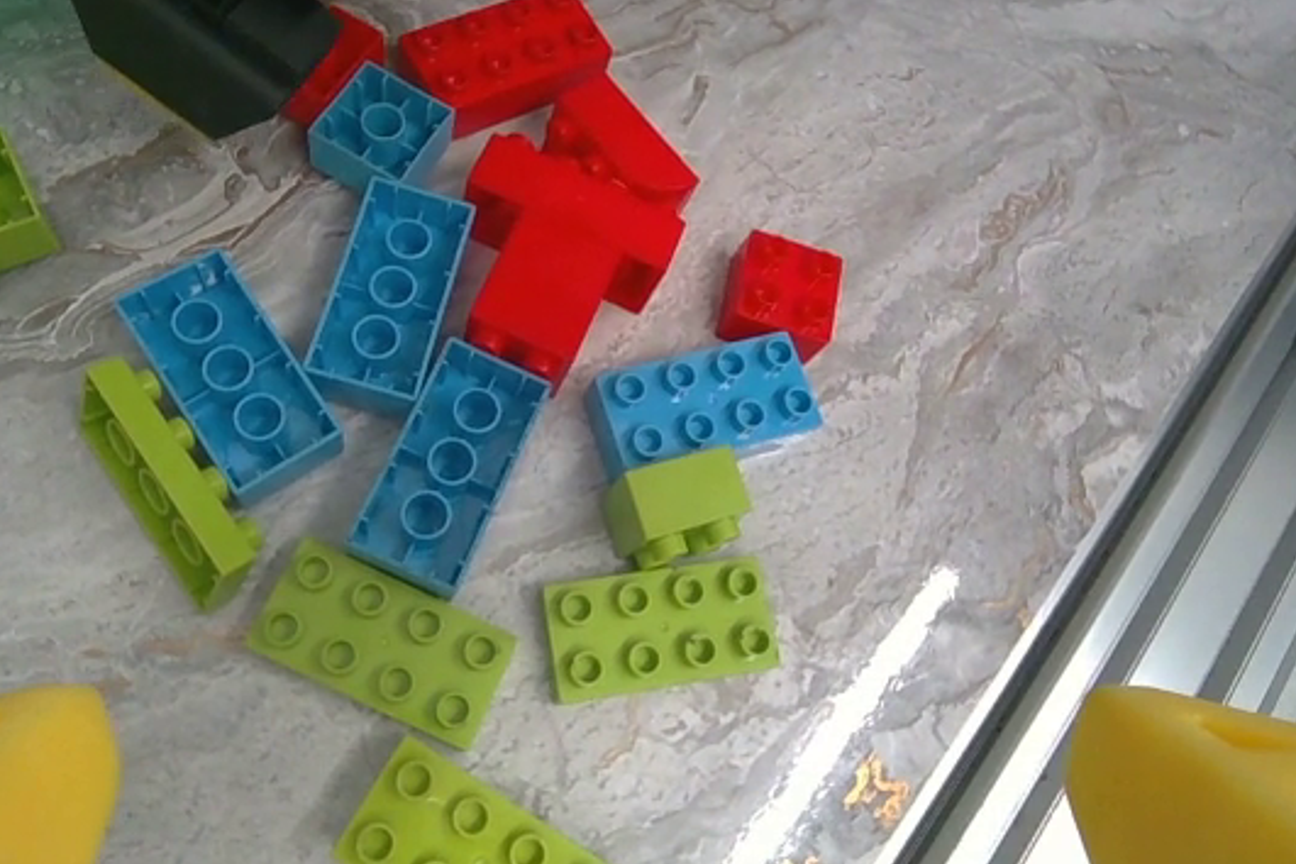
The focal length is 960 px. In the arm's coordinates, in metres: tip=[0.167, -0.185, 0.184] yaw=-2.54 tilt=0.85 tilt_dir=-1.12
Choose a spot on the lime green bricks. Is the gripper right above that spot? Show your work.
Lime green bricks: at (660, 630)
Where the gripper would land: (472, 765)
Error right in the picture ≈ 0.049 m
Error up in the picture ≈ 0.034 m
Picture right, in the arm's axes = (cos(yaw), sin(yaw)) = (cos(-2.54), sin(-2.54)) = (-0.824, -0.566)
Picture up, in the arm's axes = (-sin(yaw), cos(yaw)) = (0.566, -0.824)
Move = error right × picture right + error up × picture up = 0.049 × (-0.824, -0.566) + 0.034 × (0.566, -0.824) = (-0.021, -0.056) m
New position = tip + move = (0.167, -0.185) + (-0.021, -0.056) = (0.146, -0.241) m
Distance to move = √((-0.021)² + (-0.056)²) = 0.060 m
Lined up (within 0.02 m)? 0.060 ≥ 0.02, so no
